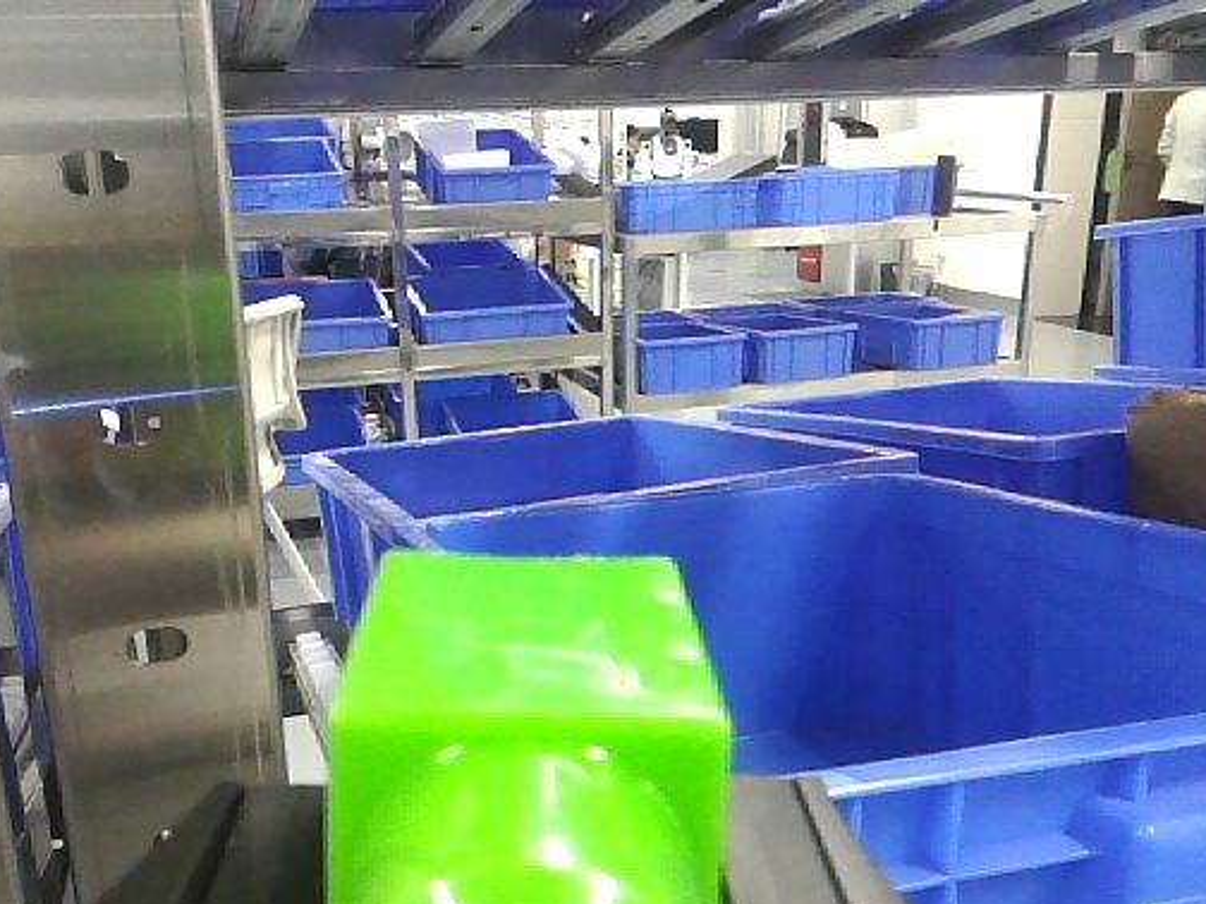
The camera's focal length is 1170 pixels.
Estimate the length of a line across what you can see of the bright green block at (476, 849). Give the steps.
Actual span ~ 3.0 cm
Edge pixels: (325, 848), (722, 851)
Apparent span = sqrt((722 - 325)**2 + (851 - 848)**2) = 397 px
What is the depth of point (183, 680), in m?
0.254
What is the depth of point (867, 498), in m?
0.721
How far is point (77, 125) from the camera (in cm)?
22.1
